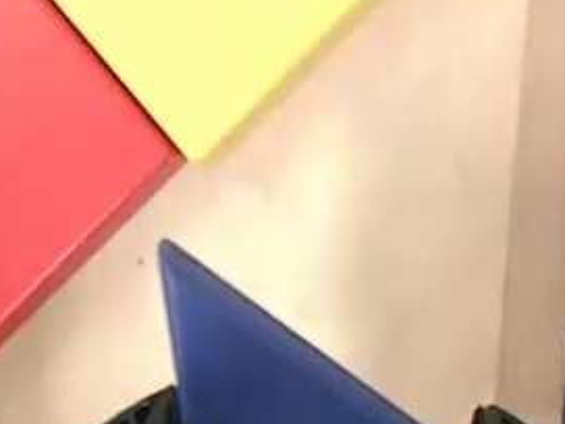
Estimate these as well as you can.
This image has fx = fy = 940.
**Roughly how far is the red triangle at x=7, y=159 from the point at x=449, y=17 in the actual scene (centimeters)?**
The distance is about 8.0 cm.

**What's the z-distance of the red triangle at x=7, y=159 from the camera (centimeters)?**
16.7 cm.

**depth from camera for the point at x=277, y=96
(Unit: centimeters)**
Looks like 15.3 cm.

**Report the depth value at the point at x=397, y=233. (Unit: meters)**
Its depth is about 0.151 m.

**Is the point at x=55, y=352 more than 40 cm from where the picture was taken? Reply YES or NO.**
NO.

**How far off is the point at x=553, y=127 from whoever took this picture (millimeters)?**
About 140 mm from the camera.

